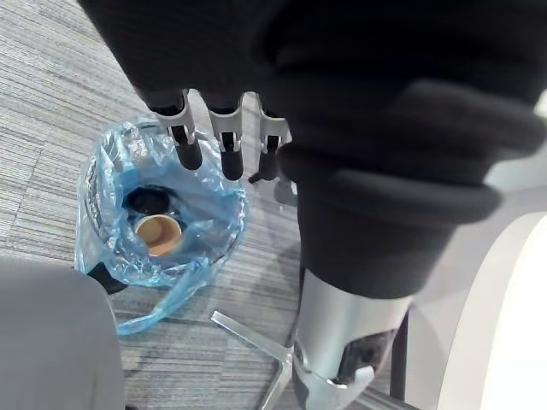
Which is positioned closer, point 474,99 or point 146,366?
point 474,99

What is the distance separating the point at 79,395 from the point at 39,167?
0.536 metres

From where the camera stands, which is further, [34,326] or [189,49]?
[34,326]

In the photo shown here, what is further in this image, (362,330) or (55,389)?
(55,389)

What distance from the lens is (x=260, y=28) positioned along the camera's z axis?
4.9 cm

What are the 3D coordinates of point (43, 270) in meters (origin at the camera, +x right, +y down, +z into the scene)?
(-0.141, 0.034, 0.154)

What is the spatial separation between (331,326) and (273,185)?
2.299 feet

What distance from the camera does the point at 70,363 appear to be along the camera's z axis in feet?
0.425

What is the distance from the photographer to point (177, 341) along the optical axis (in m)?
0.560

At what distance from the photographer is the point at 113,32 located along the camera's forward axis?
61 millimetres

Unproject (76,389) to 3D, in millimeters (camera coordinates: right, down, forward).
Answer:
(-100, 86, 126)

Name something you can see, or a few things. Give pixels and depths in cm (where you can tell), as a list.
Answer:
- blue bag (110, 172): 32.5 cm
- brown paper cup (159, 232)

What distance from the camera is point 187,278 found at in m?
0.406

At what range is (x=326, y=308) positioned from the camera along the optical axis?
63 mm

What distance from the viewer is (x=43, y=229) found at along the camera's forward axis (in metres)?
0.479

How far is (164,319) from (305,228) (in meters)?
0.598

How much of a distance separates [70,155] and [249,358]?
0.593 metres

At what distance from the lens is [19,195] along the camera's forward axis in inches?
18.38
